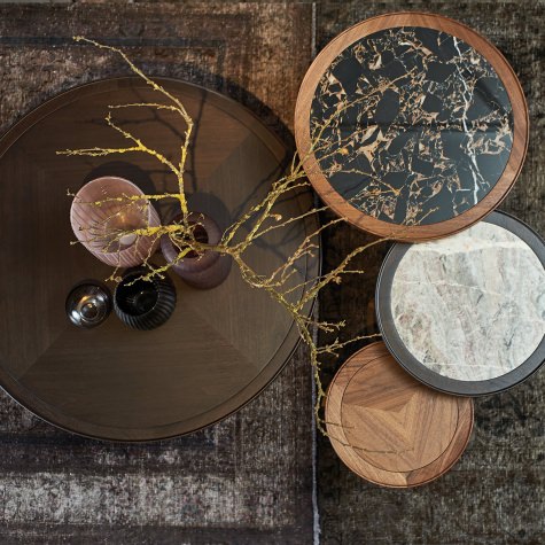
- dist the small dark glass jar at column 143, row 300 to the point at column 244, row 371 (feet): 1
- the brown glass vase at column 196, row 263 distance to camera (feet): 7
- the small dark glass jar at column 143, row 300 camera depth (feet): 7
- range to the point at column 80, row 216 (feet): 7
